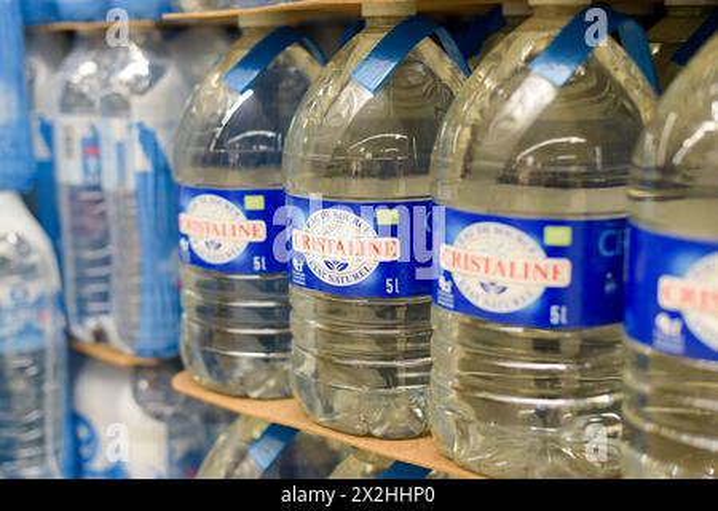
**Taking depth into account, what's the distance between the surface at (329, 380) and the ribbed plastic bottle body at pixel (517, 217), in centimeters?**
They're about 26 cm apart.

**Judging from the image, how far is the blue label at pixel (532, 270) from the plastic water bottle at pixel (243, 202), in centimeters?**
My estimate is 31 cm.

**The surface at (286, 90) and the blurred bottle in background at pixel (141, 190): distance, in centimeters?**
About 20 cm, straight-line.

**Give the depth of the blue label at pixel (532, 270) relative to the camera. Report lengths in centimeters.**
103 cm or so.

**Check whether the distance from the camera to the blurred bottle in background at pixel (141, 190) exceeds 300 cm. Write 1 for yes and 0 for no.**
0

